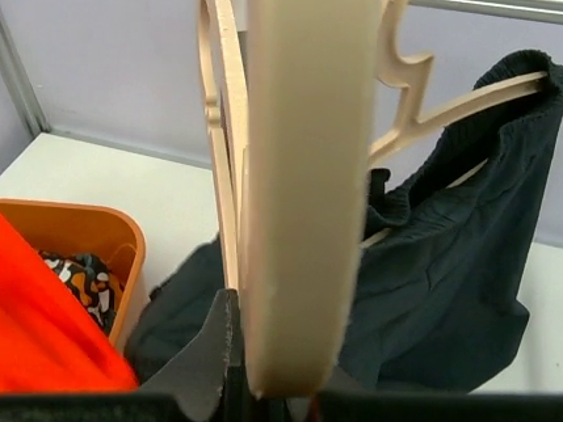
Is pixel (215, 230) nearer to the point the photo was taken from than pixel (511, 74)?
no
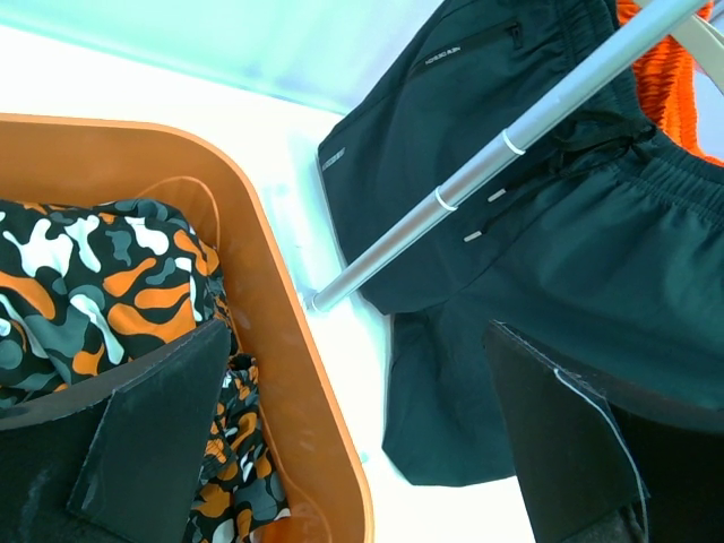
Is pixel (252, 250) nearer to the point the photo was taken from than pixel (301, 208)?
yes
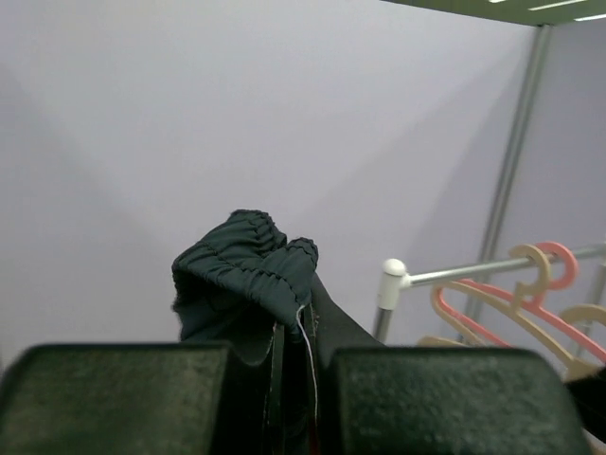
Is pixel (326, 259) nearer to the point the photo was taken from than pixel (301, 306)?
no
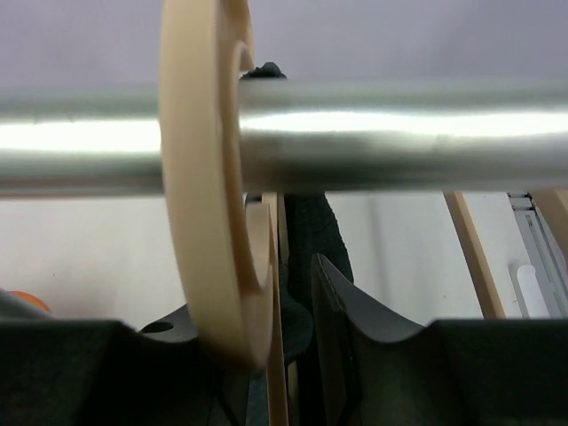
Is pixel (400, 335) nearer to the point the photo was taken from than pixel (83, 77)?
yes
